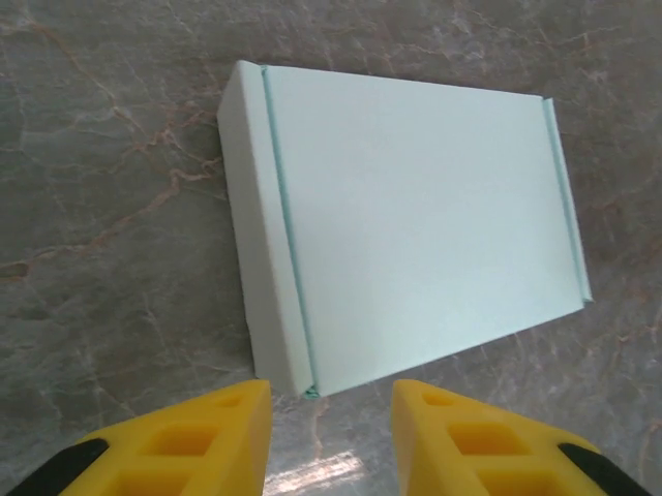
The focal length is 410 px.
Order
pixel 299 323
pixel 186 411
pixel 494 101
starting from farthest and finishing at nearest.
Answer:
pixel 494 101
pixel 299 323
pixel 186 411

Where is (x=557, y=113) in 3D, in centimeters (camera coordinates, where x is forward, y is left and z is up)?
(26.9, -15.4, 9.1)

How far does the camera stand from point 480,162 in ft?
0.546

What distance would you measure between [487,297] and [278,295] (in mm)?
85

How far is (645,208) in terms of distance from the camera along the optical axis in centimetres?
31.0

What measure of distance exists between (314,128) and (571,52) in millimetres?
258

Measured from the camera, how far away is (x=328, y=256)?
0.418 ft

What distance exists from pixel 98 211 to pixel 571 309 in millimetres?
195

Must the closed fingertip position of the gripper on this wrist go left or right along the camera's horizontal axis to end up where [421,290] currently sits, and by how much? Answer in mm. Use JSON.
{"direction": "right", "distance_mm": 32}

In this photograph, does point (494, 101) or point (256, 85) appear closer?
point (256, 85)

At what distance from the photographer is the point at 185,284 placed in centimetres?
14.5

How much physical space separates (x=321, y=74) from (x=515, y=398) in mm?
189

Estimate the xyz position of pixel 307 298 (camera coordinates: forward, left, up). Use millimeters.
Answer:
(122, 5, -15)

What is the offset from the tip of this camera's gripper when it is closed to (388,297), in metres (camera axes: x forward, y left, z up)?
(0.041, -0.020, 0.019)

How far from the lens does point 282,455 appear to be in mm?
153

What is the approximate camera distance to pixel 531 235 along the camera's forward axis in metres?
0.174

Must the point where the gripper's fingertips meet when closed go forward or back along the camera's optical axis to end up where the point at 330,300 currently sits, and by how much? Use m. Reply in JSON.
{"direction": "forward", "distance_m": 0.032}

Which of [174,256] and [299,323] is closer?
[299,323]

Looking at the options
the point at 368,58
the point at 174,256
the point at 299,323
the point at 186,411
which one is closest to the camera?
the point at 186,411

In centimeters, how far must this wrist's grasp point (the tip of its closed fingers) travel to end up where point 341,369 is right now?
3.0

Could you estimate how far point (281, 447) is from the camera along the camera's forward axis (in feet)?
0.502

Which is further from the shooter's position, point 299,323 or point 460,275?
point 460,275

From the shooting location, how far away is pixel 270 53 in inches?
6.81

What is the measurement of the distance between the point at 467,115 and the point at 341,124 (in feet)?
0.203

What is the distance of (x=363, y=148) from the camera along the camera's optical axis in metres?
0.140

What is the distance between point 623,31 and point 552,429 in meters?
0.392

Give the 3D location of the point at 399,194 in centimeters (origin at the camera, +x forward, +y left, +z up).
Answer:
(14.4, -2.6, 1.9)
